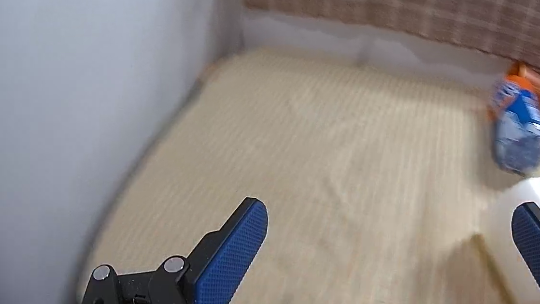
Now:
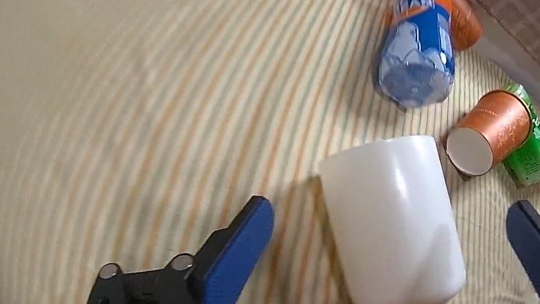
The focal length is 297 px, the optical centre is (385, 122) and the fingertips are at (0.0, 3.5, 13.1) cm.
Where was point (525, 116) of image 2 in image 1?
out of view
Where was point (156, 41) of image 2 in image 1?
[338, 172]
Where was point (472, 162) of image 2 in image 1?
out of view
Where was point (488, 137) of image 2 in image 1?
out of view
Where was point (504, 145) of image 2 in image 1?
out of view
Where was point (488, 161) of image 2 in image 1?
out of view
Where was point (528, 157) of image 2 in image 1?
out of view
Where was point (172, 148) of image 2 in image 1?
[372, 238]
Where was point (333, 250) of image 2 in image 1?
[500, 282]
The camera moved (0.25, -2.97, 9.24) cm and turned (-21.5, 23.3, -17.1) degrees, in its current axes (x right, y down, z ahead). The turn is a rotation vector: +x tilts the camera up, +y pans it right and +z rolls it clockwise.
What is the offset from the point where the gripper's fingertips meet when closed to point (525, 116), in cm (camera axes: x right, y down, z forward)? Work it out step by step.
Same point in image 1: out of view, so can't triangulate
Depth by eye ≈ 30.9 cm
Right of the camera ≈ 15.8 cm
Down from the camera ≈ -0.6 cm
Offset = (right, down, depth) − fingertips = (15.8, -0.6, 30.9) − (0.0, 3.5, 13.1) = (15.8, -4.1, 17.8) cm
Would the fingertips close on that exact spot? no
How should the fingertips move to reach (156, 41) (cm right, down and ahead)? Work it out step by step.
Same point in image 1: (338, 172)
Lens distortion: too large to triangulate
Depth by eye ≈ 15.8 cm
Right of the camera ≈ -16.3 cm
Down from the camera ≈ -5.7 cm
Offset = (right, down, depth) − fingertips = (-16.3, -5.7, 15.8) − (0.0, 3.5, 13.1) = (-16.3, -9.2, 2.7) cm
Would the fingertips close on that exact spot? no
